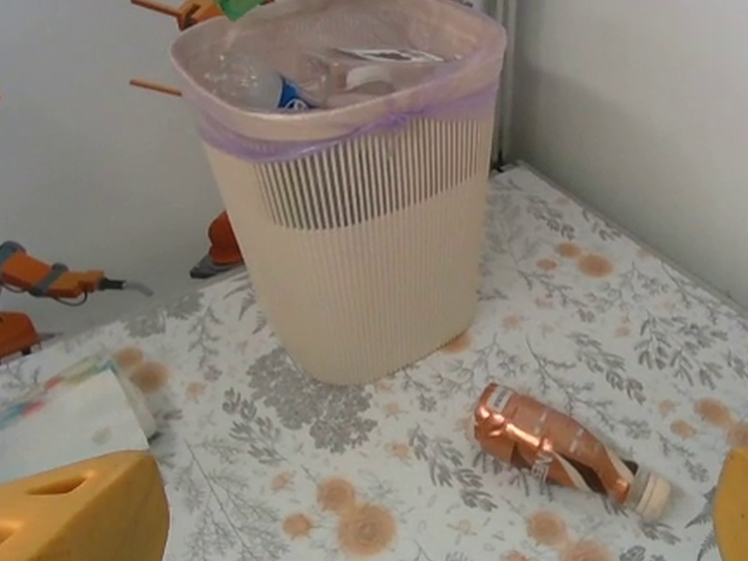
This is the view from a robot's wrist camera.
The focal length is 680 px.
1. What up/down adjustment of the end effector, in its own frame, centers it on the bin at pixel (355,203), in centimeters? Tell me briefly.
You'd move 13.4 cm down.
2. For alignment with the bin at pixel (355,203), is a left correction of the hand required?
yep
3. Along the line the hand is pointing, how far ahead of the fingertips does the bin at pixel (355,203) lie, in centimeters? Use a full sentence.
Ignoring sideways offset, the bin at pixel (355,203) is ahead of the fingertips along the gripper's pointing direction by 40.3 cm.
